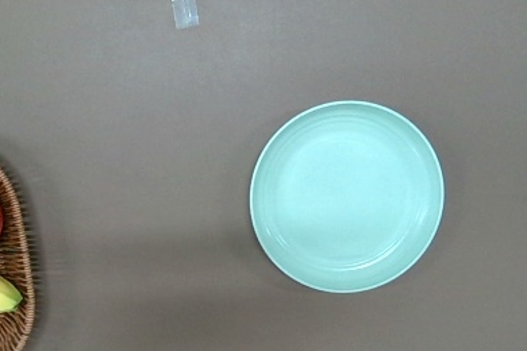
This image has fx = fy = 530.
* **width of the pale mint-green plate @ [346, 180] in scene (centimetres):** 19.6
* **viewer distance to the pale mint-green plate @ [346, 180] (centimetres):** 54.8
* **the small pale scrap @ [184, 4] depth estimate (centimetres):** 52.9
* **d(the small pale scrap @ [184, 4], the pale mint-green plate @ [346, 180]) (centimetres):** 24.5
